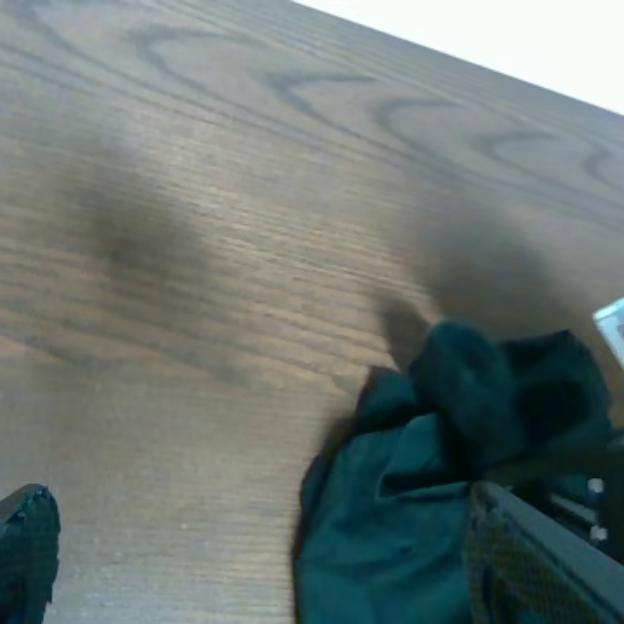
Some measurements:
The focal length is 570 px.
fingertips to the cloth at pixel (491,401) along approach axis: 8.4 inches
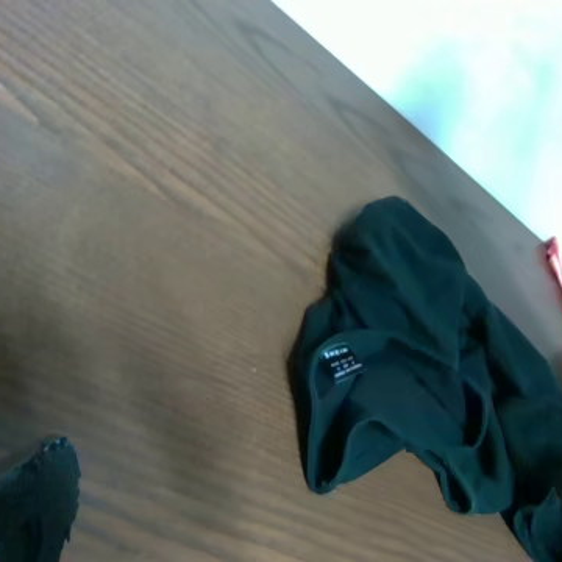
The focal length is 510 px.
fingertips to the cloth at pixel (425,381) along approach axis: 8.4 inches
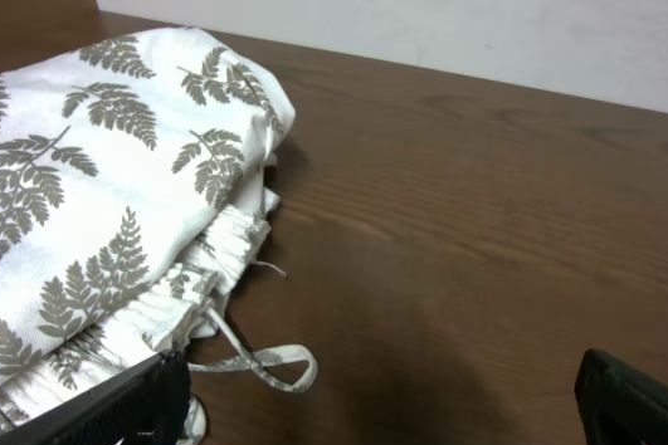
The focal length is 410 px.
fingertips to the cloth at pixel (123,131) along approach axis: 6.8 inches
